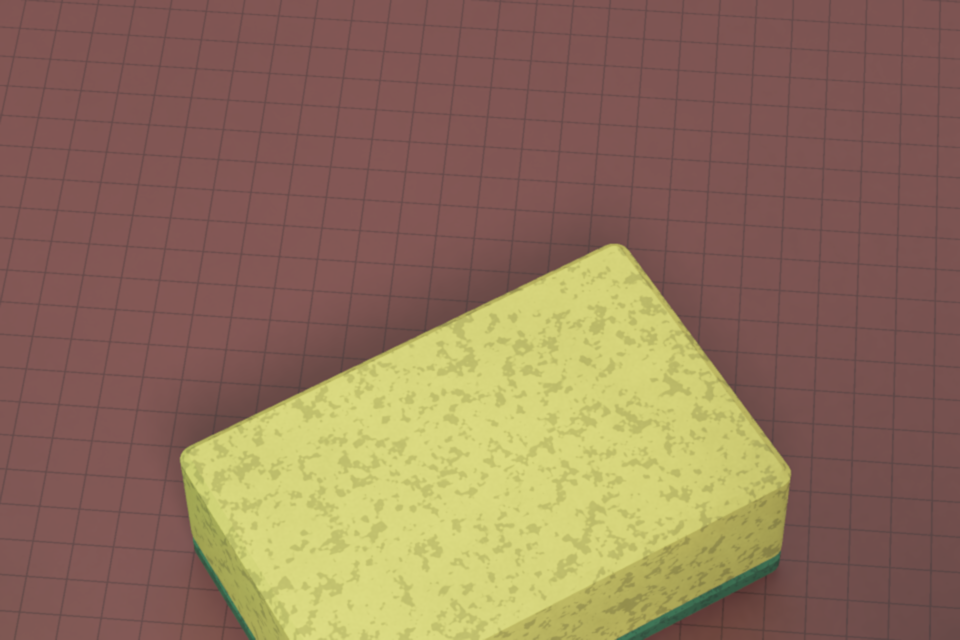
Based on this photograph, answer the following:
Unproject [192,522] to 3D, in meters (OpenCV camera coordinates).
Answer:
(-0.063, 0.044, 0.736)

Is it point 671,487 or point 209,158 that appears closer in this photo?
point 671,487

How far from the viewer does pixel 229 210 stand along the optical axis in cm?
80.3

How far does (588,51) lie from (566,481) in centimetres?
15.4

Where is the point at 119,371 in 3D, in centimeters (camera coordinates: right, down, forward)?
(-8.3, 1.2, 77.8)

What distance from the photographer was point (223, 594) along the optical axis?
741mm

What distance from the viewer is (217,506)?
2.333 ft

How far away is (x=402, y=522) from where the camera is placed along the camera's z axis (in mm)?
708

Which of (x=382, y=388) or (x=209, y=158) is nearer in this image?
(x=382, y=388)

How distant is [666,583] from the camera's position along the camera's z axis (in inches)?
28.36

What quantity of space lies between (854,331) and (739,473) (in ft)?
0.265

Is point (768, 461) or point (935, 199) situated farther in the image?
point (935, 199)

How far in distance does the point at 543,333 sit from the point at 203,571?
0.305 feet

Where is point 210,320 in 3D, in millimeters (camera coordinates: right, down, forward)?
(-63, 0, 785)

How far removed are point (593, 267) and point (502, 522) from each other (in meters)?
0.068

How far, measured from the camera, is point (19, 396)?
0.774m

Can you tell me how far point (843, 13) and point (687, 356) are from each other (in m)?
0.141

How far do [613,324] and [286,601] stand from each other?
0.320ft

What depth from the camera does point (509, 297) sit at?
740 millimetres

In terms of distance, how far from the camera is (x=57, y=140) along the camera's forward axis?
0.815 meters

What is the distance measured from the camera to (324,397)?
0.726 meters
